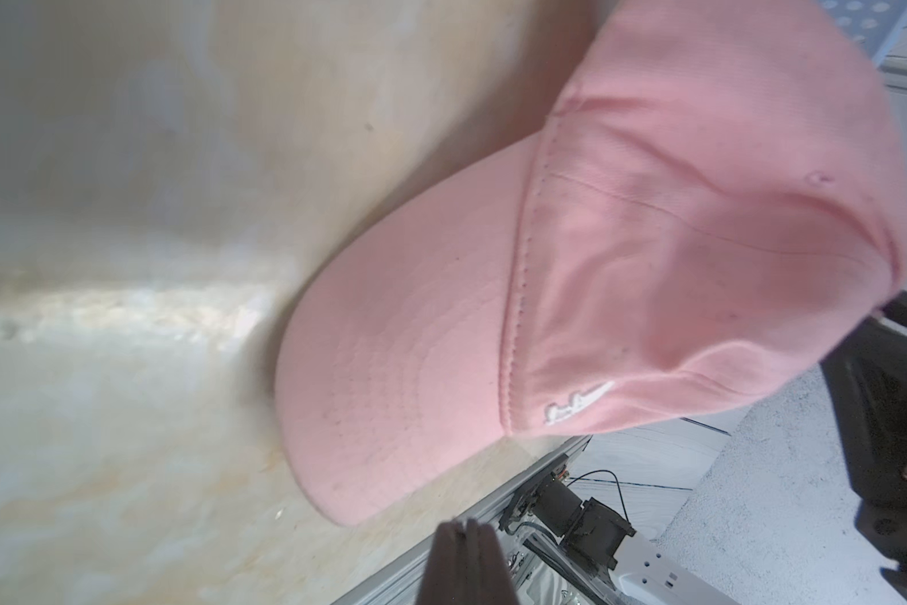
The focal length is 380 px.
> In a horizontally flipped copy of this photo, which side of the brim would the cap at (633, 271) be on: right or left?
left
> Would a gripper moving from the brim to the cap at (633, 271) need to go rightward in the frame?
yes
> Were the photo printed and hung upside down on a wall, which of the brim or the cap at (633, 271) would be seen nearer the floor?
the cap
